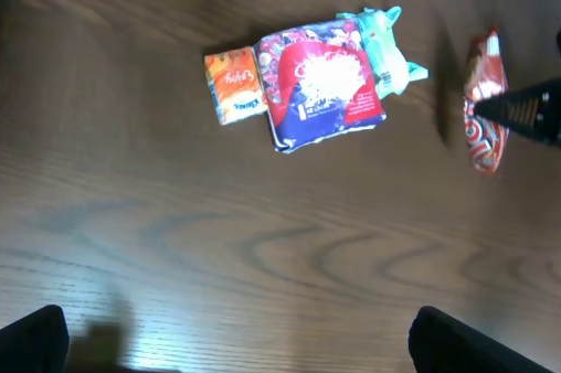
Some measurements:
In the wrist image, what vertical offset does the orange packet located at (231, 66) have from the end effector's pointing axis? up by 1.2in
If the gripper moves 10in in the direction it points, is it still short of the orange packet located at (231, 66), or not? yes
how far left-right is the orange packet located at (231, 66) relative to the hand left by 0.3in
